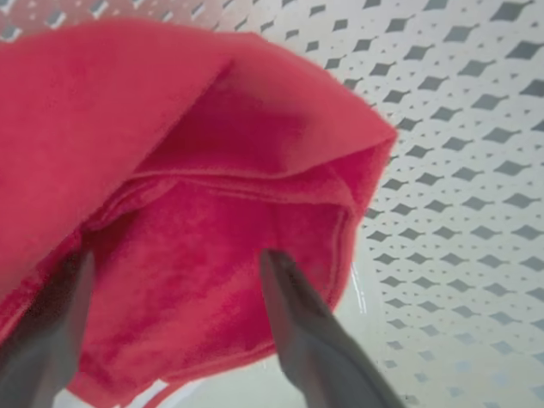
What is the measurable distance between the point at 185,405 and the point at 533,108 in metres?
0.17

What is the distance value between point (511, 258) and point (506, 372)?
0.147 feet

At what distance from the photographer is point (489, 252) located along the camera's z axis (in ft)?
0.55

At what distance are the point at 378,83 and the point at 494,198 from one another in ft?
0.18

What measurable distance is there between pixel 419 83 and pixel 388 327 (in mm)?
113

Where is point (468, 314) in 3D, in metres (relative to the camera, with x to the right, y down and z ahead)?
(0.077, 0.044, 0.182)

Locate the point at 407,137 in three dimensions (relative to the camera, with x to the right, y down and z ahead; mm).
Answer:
(50, -25, 169)

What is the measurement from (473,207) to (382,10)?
0.252ft

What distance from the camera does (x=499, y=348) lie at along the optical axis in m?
0.17

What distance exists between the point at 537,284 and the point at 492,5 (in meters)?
0.09

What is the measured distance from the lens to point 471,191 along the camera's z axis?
0.16 meters

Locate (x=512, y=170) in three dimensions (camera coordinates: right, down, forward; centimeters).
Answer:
(7.7, -1.1, 15.0)

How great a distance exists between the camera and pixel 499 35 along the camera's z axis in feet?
0.43

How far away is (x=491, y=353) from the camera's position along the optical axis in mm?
176

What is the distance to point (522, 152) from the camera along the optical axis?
0.478ft

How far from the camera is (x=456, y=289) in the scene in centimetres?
18.3

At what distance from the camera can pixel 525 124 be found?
141 mm

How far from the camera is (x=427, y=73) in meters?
0.15
